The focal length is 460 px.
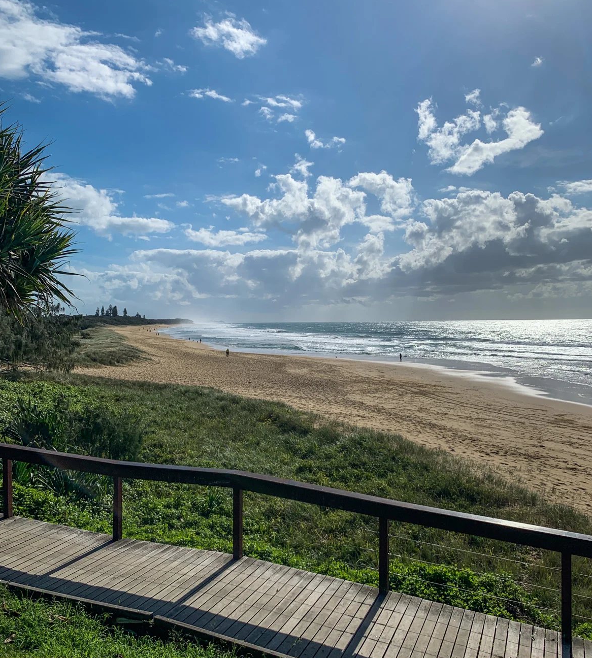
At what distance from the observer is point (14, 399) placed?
9.86m

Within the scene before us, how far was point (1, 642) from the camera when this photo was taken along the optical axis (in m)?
3.00

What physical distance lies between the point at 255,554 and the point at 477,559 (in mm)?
3098

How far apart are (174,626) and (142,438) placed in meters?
7.01

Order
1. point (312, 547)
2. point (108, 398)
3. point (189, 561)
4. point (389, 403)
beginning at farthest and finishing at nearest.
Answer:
1. point (389, 403)
2. point (108, 398)
3. point (312, 547)
4. point (189, 561)

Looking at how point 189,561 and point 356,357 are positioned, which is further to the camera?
point 356,357

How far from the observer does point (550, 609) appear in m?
4.23

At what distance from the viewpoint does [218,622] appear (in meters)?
3.38

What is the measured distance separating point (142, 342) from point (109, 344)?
43.2ft

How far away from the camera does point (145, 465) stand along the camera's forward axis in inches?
169

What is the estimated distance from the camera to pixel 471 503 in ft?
27.1

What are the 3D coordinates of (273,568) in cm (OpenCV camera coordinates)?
(-21, 222, 426)

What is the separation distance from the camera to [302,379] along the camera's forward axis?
1153 inches

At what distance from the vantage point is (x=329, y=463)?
9.87 metres

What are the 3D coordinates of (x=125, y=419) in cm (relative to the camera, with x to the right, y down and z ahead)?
(-371, 198, 999)

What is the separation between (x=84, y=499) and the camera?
22.1 feet

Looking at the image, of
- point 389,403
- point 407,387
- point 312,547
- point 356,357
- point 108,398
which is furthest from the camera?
point 356,357

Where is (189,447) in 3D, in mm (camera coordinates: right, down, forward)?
(-2352, 2620, 10170)

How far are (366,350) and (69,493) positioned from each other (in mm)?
54051

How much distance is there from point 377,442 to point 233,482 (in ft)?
27.0

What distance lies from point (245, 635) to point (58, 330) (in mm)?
14961

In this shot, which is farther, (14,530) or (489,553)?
(489,553)
